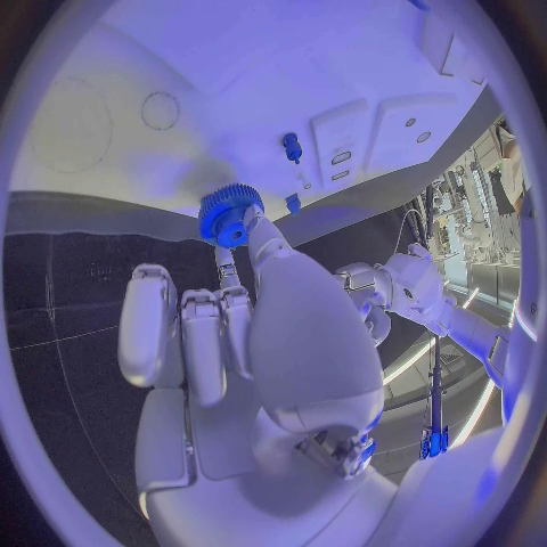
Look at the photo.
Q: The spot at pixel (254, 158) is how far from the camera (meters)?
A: 0.135
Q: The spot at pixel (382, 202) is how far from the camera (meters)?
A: 0.361
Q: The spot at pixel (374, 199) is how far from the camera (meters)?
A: 0.330
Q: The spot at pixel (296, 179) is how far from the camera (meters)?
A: 0.190
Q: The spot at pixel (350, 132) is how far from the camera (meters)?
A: 0.113
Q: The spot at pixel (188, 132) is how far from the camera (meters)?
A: 0.084
